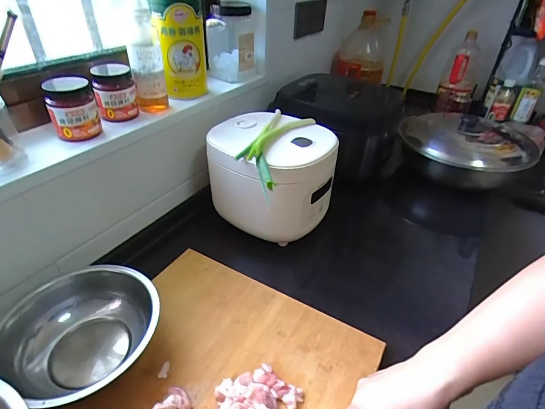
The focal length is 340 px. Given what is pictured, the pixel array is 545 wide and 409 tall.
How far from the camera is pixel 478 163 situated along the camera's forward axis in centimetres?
76.8

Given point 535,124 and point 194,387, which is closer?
point 194,387

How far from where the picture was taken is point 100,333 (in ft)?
1.721

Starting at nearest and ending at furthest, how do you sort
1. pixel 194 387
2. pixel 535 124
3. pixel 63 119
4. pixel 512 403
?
1. pixel 512 403
2. pixel 194 387
3. pixel 63 119
4. pixel 535 124

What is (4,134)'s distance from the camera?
47.4 cm

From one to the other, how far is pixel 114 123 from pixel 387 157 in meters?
0.627

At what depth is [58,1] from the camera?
0.711m

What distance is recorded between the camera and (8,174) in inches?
18.68

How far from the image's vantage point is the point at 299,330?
20.38 inches

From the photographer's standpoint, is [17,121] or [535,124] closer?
[17,121]

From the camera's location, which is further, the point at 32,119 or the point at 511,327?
the point at 32,119

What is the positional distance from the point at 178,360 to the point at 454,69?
3.890 feet

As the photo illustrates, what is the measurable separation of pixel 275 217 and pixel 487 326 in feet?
1.241

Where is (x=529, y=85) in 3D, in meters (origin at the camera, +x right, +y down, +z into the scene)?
(0.844, -0.393, 1.119)

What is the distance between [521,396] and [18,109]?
752 mm

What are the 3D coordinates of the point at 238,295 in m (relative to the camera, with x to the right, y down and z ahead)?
(-0.056, 0.152, 0.567)

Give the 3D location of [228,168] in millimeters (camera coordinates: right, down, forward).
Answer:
(-79, -64, 605)

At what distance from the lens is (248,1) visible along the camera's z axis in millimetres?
828

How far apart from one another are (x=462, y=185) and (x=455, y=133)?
12.8 centimetres

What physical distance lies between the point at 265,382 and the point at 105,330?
0.267 m

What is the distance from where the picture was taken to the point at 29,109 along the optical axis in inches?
23.25

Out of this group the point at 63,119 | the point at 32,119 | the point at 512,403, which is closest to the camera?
the point at 512,403

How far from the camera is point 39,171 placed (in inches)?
19.20
